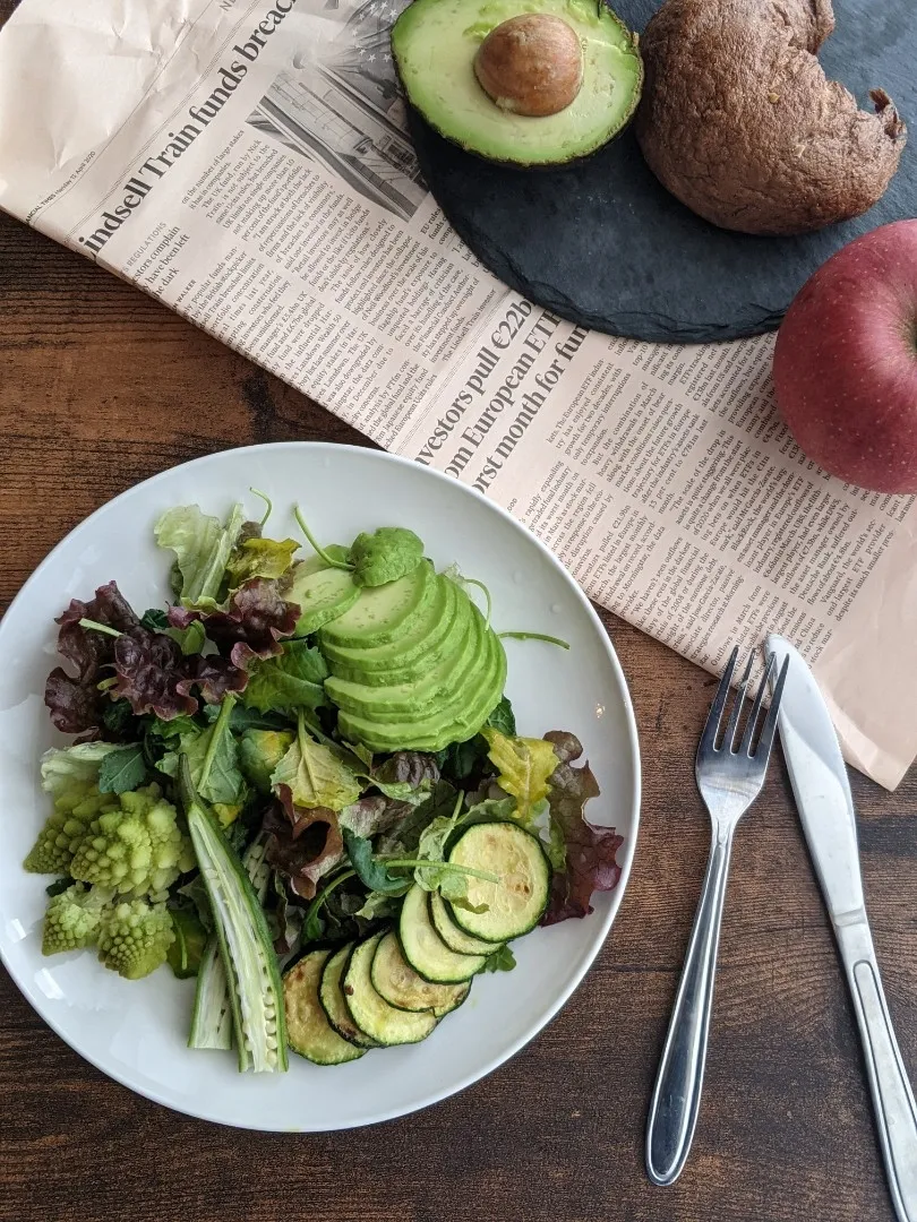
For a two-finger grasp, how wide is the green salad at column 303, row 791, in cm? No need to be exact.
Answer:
20 cm
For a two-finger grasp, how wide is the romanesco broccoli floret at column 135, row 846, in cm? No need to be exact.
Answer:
4 cm
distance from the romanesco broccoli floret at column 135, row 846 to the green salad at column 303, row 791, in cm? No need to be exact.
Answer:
6 cm
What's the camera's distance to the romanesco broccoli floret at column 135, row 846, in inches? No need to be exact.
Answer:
17 in
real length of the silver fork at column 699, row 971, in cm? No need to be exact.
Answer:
20 cm
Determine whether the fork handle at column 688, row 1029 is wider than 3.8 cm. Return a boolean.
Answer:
false
